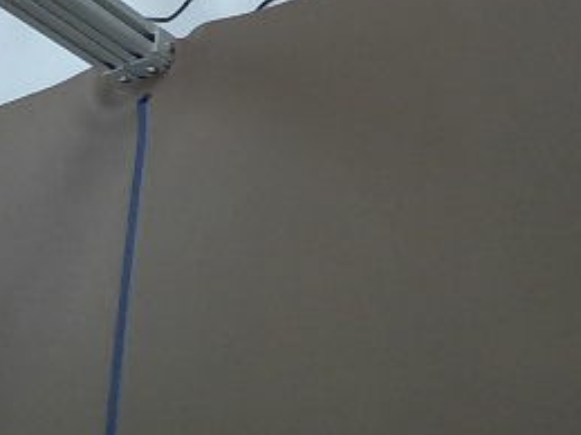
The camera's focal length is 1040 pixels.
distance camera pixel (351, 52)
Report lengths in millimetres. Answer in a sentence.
From the lens, pixel (351, 52) is about 769 mm away.
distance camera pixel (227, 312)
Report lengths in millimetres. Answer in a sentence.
From the lens, pixel (227, 312) is about 752 mm away.
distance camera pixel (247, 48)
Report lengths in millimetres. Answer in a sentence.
From the lens, pixel (247, 48) is about 835 mm away.
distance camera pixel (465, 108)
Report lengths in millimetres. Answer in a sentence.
From the lens, pixel (465, 108) is about 695 mm away.
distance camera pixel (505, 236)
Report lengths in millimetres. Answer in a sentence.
From the lens, pixel (505, 236) is about 646 mm away.
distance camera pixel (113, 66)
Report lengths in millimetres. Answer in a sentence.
From the lens, pixel (113, 66) is about 880 mm away.
